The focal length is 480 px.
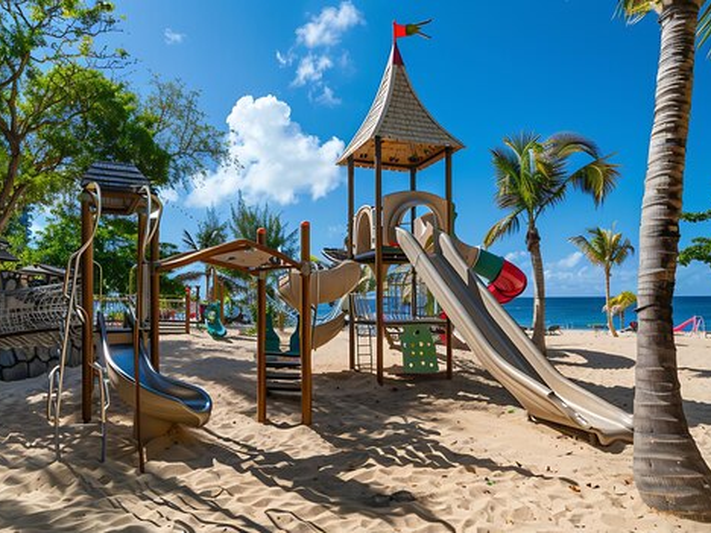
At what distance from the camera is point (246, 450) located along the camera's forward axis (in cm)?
570

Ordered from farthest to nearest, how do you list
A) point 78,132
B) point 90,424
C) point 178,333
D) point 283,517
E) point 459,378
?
1. point 178,333
2. point 78,132
3. point 459,378
4. point 90,424
5. point 283,517

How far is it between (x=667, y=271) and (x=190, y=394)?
542 cm

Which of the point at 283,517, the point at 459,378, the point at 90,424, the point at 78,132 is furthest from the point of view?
the point at 78,132

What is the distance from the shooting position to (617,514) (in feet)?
13.5

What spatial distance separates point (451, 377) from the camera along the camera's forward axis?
34.9 ft

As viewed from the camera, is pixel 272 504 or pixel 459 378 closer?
pixel 272 504

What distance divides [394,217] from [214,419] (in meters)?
5.95

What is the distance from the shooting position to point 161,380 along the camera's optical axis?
20.3ft

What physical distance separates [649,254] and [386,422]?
4259 millimetres

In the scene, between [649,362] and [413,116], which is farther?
[413,116]

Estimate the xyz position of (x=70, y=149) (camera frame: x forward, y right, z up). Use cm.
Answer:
(1378, -847, 348)

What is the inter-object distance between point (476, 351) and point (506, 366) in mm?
657

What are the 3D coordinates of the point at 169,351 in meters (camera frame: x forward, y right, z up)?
(13.57, -5.39, -2.46)

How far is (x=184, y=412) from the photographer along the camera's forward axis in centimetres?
537

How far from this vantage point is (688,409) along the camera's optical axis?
818 cm

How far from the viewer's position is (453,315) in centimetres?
810

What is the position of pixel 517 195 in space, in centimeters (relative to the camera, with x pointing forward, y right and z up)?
(1463, 484, 215)

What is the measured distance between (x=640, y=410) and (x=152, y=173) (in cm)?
1429

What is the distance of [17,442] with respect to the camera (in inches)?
210

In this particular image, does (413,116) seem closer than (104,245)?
Yes

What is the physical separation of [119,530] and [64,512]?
1.98ft

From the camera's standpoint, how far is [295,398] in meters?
8.31
